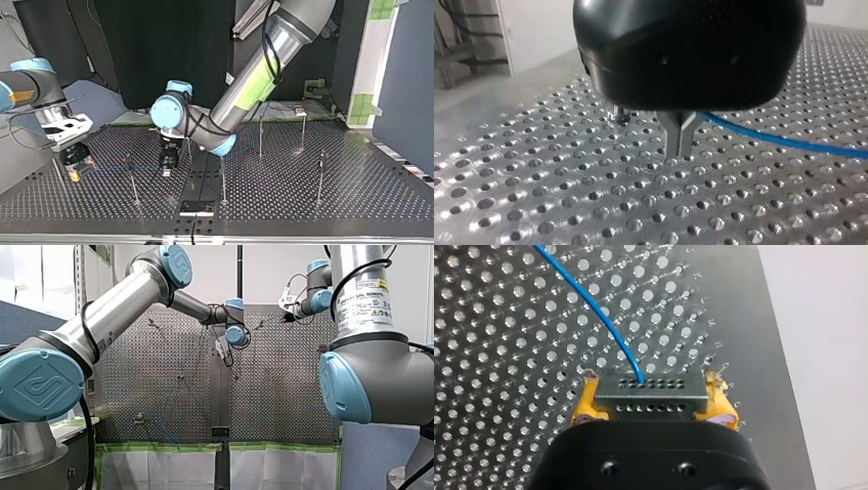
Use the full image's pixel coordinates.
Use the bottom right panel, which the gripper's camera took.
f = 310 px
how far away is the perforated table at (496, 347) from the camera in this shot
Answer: About 27.8 cm
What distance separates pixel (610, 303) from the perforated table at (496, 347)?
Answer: About 11.3 cm
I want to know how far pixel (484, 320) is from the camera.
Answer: About 27.0 cm
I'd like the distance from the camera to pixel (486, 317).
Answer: About 26.9 cm
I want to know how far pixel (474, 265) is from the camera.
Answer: About 25.5 cm
